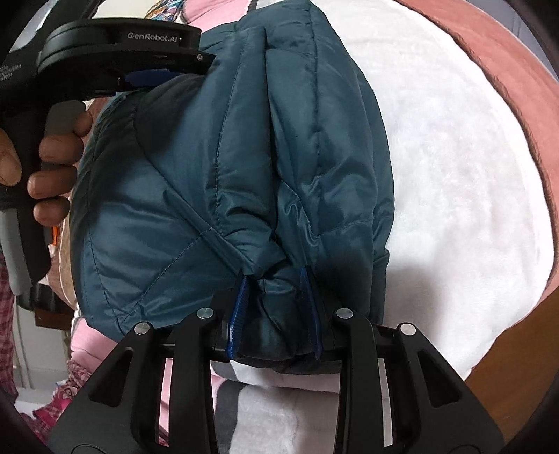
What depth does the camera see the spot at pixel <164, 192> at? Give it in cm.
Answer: 11.7
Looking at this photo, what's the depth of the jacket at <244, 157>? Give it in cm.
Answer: 10.8
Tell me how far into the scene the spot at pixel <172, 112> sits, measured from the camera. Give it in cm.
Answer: 12.0
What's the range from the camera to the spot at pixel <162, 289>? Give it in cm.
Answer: 11.2
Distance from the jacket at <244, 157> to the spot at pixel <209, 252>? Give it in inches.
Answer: 2.2
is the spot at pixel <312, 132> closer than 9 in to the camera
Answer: yes
